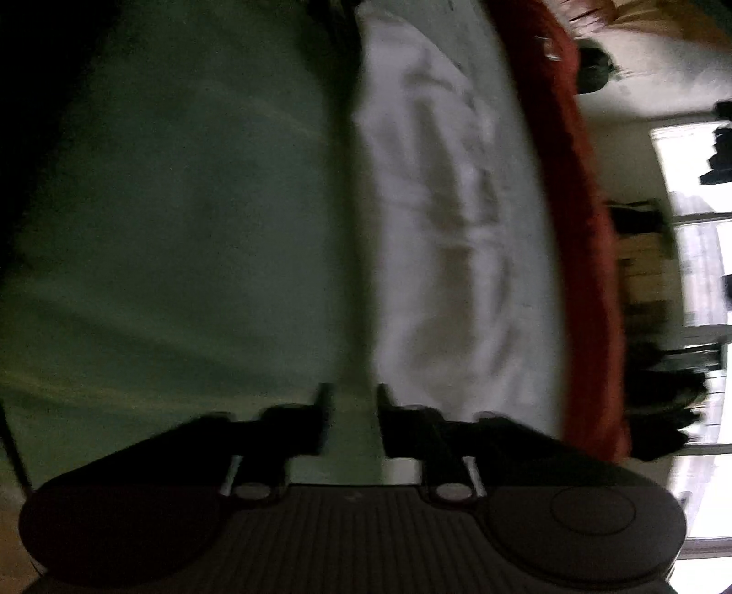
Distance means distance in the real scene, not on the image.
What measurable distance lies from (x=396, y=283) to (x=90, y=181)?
0.168 meters

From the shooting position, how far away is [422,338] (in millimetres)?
214

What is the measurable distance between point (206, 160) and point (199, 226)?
1.22 inches

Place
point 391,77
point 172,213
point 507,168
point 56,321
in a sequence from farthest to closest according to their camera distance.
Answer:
point 507,168 > point 391,77 > point 172,213 > point 56,321

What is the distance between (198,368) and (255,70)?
0.502 feet

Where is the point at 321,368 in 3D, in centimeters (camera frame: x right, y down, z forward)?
(-1.3, 2.6, 16.4)

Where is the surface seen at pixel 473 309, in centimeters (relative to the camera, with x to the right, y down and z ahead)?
(9.8, -0.4, 25.9)

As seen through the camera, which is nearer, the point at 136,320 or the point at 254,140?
the point at 136,320

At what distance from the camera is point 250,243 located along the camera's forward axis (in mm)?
142

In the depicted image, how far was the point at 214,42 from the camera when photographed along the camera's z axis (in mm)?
125

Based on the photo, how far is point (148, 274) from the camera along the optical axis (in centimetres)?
11.2

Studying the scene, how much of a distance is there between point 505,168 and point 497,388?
26.0cm

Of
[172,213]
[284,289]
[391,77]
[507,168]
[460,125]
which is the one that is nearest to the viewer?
[172,213]

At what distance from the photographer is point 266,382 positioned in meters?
0.143

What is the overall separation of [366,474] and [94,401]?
5.70 inches

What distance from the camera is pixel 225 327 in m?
0.133

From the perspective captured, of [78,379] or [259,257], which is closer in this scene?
[78,379]

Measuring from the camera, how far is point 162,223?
0.115m

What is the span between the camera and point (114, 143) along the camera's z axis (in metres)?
0.099

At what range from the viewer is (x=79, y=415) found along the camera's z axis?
90mm

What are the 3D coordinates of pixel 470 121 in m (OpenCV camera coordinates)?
(0.127, -0.204, 0.302)

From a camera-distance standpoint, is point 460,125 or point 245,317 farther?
point 460,125
